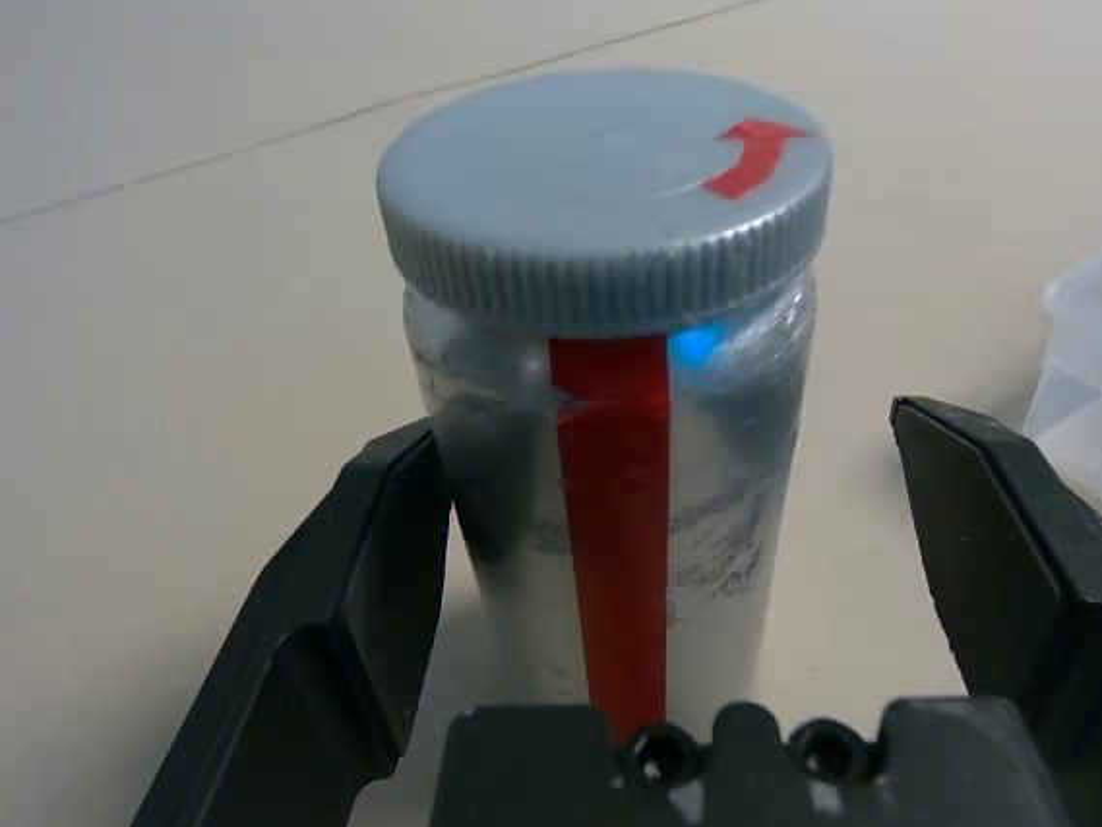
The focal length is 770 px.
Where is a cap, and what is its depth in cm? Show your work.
Location: (626, 202)
Edge pixels: (380, 203), (826, 203)
Size in the image = 826 - 380 = 446 px
Actual size ≈ 4.4 cm
Depth = focal length · actual size / size in the image = 770 · 4.4 / 446 = 7.6 cm
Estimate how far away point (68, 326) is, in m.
0.261
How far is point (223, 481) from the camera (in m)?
0.205
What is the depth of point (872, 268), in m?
0.280
